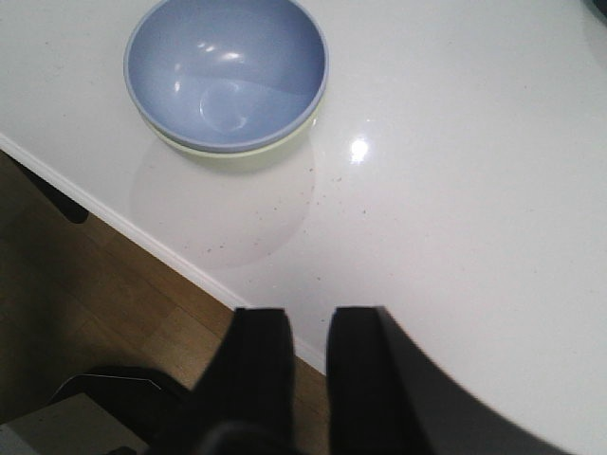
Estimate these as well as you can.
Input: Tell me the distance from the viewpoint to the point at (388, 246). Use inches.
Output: 13.1 in
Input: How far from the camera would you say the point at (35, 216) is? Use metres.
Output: 1.313 m
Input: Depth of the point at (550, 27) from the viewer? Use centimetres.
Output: 42.0 cm
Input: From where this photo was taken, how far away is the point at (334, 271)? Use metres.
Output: 0.327 m
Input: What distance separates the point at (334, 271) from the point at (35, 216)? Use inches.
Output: 49.1 in
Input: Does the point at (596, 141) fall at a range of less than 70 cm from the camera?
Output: yep
